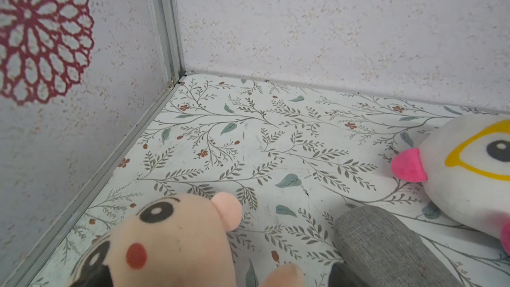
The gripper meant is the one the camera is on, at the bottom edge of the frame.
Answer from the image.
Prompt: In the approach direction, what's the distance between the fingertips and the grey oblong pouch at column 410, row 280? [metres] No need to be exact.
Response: 0.04

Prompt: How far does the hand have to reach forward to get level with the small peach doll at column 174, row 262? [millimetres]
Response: 24

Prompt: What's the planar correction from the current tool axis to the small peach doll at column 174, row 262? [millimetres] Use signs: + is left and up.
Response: [29, -24]

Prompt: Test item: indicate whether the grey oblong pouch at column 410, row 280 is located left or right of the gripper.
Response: right

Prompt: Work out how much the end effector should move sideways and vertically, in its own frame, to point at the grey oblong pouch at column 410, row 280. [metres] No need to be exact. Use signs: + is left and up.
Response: [-0.13, -0.07]

